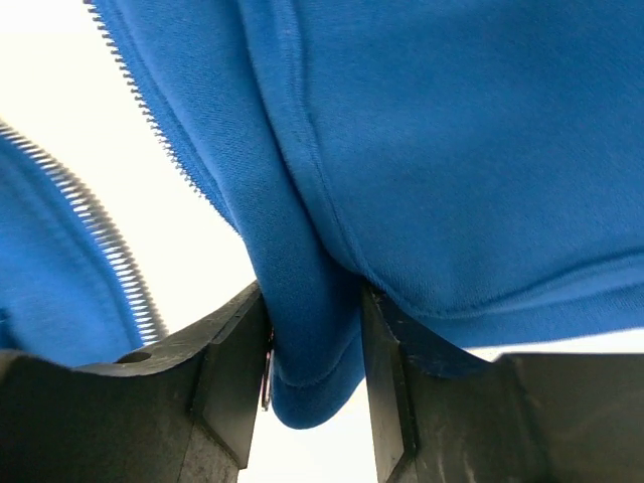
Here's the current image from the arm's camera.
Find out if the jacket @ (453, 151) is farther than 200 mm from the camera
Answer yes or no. no
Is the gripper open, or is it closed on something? The gripper is closed on a fold of blue fabric.
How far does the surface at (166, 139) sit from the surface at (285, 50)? 48 mm
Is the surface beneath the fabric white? Yes, the surface beneath the fabric is white.
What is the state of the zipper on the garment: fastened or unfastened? Unfastened
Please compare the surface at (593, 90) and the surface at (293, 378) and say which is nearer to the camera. the surface at (593, 90)
